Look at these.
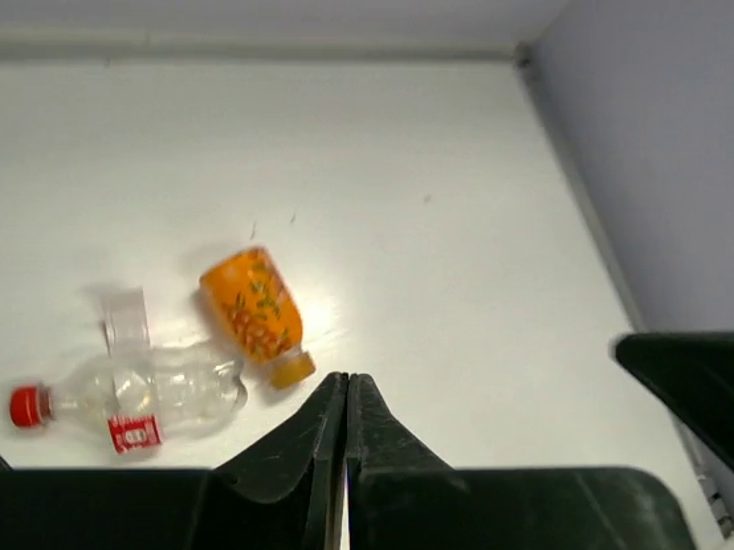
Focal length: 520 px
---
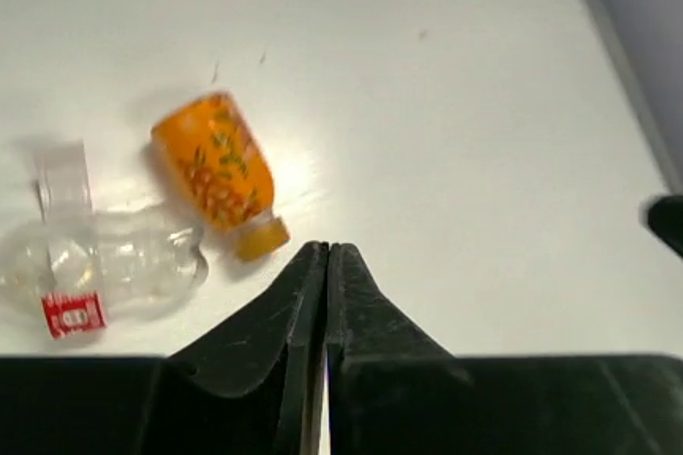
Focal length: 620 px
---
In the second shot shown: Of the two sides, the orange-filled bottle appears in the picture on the left.
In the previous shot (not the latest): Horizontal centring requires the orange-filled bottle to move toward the right.
